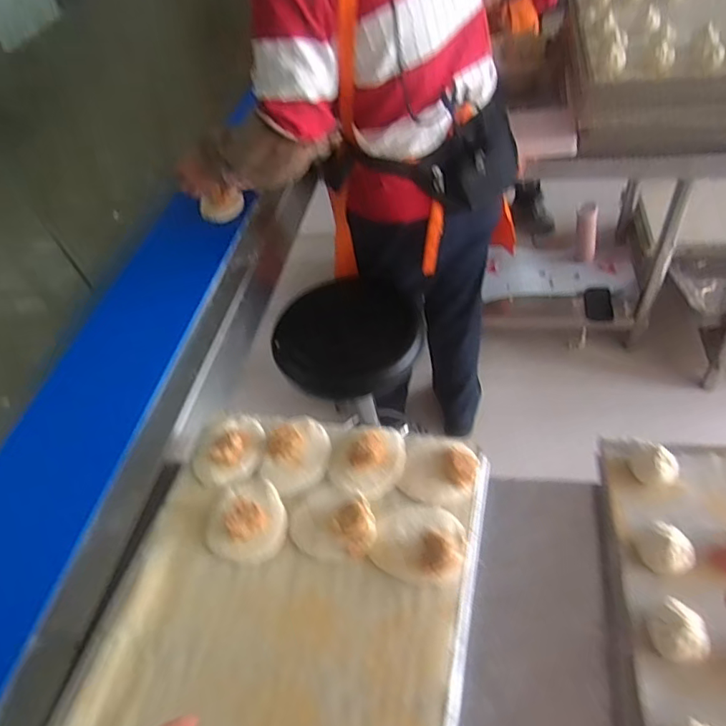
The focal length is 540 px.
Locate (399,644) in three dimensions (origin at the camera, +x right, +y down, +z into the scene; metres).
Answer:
(0.040, 0.297, 0.567)

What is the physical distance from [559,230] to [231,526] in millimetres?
1981

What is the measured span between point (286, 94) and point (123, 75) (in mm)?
1710

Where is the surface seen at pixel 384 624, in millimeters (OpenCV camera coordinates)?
(25, 282, 580)

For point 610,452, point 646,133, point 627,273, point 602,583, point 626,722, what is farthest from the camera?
point 627,273

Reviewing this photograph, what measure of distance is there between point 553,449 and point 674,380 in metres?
0.445

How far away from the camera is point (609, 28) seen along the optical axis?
1146 mm

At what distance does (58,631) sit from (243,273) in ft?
2.014

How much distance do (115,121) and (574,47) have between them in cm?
176.0

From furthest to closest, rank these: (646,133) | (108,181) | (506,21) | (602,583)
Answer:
(108,181)
(506,21)
(646,133)
(602,583)

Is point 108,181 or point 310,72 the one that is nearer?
point 310,72

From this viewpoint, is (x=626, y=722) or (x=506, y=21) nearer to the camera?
(x=626, y=722)

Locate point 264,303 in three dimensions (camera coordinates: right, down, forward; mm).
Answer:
(-193, -120, 1095)

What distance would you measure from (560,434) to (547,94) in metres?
1.051

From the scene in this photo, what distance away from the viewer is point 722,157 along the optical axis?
113.0cm

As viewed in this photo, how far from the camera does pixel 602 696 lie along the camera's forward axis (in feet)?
1.832

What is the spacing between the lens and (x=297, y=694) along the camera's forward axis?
0.563 meters

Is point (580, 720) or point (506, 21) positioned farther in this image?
point (506, 21)

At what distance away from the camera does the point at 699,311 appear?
158.2 cm

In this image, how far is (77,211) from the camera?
2.241 m

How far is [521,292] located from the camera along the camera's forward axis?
1.807 meters

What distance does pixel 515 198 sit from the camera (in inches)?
87.84

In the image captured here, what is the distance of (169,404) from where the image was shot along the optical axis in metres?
0.855
